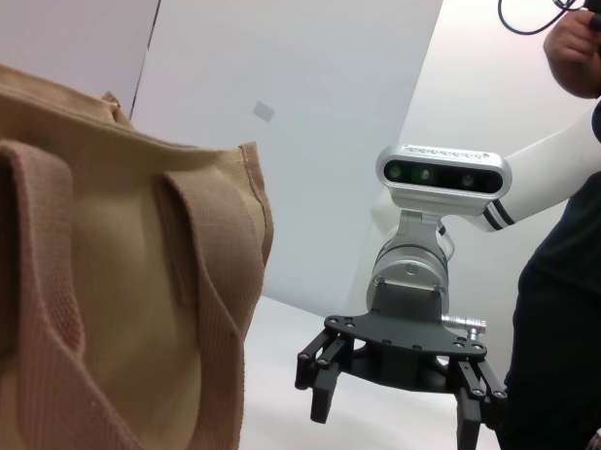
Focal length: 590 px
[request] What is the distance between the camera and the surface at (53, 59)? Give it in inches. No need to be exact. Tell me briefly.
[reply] 29 inches, roughly.
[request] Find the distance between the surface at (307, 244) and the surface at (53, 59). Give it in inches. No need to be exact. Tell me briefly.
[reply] 18 inches
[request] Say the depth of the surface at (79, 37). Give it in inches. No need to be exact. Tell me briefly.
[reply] Estimated at 30 inches.
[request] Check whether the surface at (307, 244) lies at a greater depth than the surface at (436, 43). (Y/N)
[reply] N
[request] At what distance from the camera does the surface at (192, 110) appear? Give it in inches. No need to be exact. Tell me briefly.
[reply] Maybe 38 inches.
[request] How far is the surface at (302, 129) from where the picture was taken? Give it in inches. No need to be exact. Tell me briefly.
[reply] Roughly 38 inches from the viewpoint.
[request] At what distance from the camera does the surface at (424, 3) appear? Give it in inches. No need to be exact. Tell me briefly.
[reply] Approximately 36 inches.
